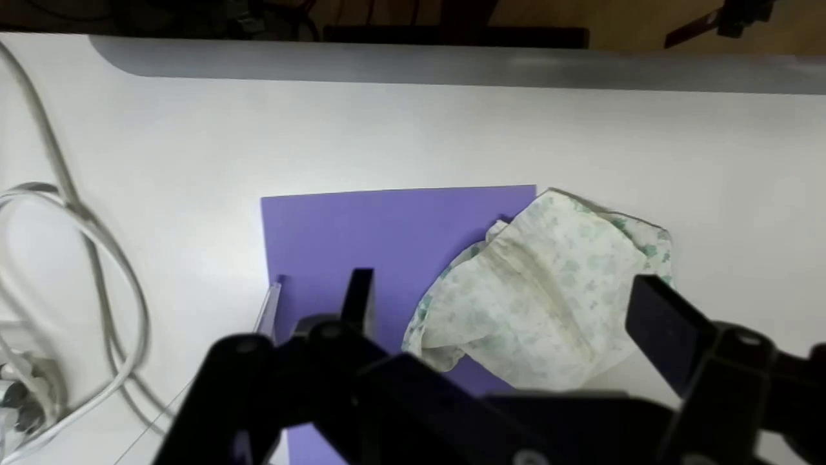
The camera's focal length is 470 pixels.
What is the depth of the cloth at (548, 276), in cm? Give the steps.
Physical size: about 18.7 cm
Edges: (511, 384), (576, 199)
Apparent size = sqrt((576 - 511)^2 + (384 - 199)^2) = 196 px
Distance = focal length * physical size / apparent size = 470 * 18.7 / 196 = 44.8 cm
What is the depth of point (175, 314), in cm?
47.3
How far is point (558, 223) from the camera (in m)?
0.437
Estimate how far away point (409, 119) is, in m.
0.431
